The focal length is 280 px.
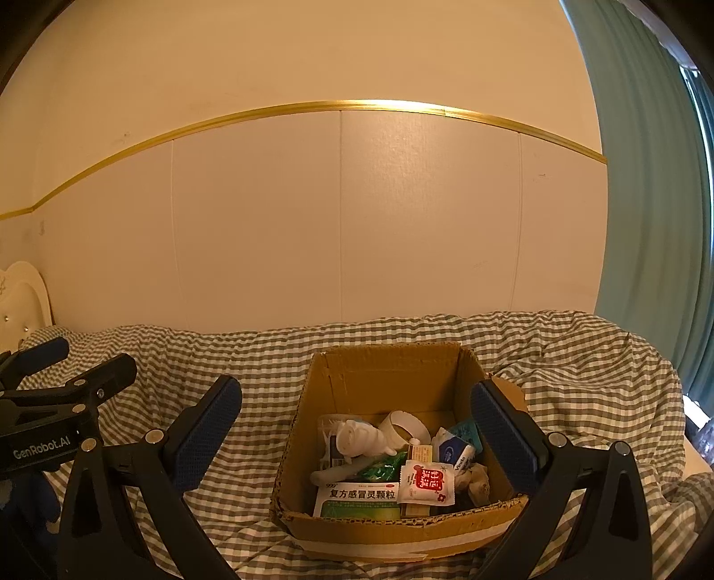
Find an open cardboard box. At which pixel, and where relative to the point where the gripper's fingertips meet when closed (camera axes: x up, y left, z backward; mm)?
(393, 527), offset (-131, -25, -21)

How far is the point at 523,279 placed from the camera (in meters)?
0.548

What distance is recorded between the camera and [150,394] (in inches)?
15.22

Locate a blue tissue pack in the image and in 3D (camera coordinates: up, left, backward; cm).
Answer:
[455, 451], at (-18.2, -11.7, -27.8)

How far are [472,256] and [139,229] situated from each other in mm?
780

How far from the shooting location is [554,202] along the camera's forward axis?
489mm

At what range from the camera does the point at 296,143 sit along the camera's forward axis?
464 millimetres

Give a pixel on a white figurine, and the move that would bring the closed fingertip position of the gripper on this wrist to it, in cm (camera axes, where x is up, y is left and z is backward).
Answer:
(357,440), offset (-11.9, 0.1, -14.7)

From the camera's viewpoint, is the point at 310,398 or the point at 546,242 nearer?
the point at 310,398

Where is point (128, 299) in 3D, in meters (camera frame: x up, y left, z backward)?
(-0.002, 0.620, -0.556)

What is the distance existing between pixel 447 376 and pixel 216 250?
0.510 metres

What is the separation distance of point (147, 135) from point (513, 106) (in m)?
0.855

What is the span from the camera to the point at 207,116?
43.3cm

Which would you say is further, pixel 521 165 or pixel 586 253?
pixel 586 253

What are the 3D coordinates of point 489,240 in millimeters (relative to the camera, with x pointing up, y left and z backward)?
(123, -275, -522)

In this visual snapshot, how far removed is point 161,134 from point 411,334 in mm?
720

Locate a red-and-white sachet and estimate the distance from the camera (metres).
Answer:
(426, 484), 0.238 metres

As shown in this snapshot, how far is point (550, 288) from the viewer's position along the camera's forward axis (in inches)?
21.79

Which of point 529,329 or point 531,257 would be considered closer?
point 529,329

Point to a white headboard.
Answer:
(22, 295)

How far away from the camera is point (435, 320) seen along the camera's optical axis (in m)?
0.520

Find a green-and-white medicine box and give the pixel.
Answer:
(357,498)

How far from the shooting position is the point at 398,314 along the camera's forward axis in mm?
571
